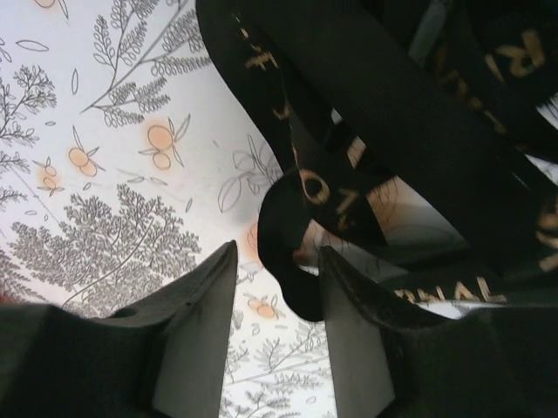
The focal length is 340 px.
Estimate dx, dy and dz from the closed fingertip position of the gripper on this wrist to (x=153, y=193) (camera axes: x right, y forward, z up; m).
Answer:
(-0.057, 0.009, 0.026)

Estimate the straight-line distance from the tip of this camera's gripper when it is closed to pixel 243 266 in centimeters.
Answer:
3.0

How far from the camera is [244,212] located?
15.1 cm

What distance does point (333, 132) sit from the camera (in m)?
0.097

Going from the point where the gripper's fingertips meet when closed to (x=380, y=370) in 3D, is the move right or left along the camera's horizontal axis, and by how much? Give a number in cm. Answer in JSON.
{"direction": "right", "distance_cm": 1.8}

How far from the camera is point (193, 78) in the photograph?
0.397 ft

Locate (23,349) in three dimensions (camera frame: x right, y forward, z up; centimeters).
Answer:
(-2.4, 3.2, -1.3)

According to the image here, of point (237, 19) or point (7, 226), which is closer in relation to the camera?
point (237, 19)

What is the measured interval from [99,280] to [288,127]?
168 millimetres

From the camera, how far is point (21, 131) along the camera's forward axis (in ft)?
0.511

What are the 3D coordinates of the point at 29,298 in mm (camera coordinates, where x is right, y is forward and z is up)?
(-187, 252, -67)

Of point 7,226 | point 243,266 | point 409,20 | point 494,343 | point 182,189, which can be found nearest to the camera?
point 494,343

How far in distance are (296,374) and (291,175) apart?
152 millimetres

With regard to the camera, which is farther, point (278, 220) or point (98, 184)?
point (98, 184)

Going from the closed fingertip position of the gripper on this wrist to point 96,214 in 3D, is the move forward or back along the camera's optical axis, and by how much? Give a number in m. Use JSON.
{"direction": "forward", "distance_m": 0.028}

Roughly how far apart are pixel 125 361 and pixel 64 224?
0.575 ft

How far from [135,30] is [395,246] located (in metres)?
0.125

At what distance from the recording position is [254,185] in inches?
5.57

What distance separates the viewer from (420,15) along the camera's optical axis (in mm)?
94

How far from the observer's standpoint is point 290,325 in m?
0.191

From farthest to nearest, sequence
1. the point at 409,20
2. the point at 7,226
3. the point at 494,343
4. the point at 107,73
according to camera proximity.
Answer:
1. the point at 7,226
2. the point at 107,73
3. the point at 409,20
4. the point at 494,343

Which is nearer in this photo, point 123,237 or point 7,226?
point 123,237

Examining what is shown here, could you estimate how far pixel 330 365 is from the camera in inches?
3.56

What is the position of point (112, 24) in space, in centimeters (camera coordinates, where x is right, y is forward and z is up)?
(-5.8, 11.7, 6.3)

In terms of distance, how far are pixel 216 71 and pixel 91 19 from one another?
47 mm

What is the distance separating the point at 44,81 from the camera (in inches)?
5.39

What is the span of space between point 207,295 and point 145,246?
0.105 meters
